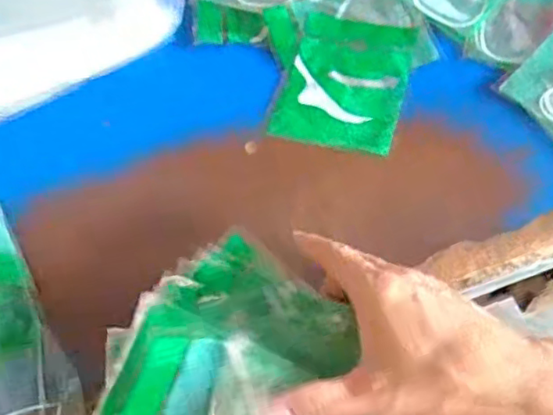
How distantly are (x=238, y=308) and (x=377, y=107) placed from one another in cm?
21.4

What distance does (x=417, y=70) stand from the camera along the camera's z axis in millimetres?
508

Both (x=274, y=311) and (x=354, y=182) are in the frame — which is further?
(x=354, y=182)

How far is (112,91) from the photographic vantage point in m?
0.536

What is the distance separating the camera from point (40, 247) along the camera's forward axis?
0.449m

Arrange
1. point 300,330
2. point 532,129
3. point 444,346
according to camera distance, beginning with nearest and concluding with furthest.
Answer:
point 444,346 < point 300,330 < point 532,129

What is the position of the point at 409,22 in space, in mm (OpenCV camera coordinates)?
(119, -165, 537)

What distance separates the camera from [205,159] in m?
0.493

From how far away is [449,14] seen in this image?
0.534m

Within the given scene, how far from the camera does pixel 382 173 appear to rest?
0.469 m

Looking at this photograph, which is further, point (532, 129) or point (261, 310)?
point (532, 129)

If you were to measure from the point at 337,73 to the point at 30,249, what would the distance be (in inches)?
10.87

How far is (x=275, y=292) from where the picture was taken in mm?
387

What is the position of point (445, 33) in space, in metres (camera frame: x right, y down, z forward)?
(0.149, -0.153, 0.528)

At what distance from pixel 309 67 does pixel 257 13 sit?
0.076 meters

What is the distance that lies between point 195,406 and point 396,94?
0.296 meters

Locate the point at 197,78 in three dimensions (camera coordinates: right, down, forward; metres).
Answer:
(-0.067, -0.110, 0.535)

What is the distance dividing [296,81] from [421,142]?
0.403ft

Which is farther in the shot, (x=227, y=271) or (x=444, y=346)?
(x=227, y=271)

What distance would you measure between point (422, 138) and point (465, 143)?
0.034 meters

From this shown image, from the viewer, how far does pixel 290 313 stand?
1.252 feet

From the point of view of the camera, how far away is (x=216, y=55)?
54.4 centimetres

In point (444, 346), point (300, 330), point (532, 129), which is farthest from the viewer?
point (532, 129)
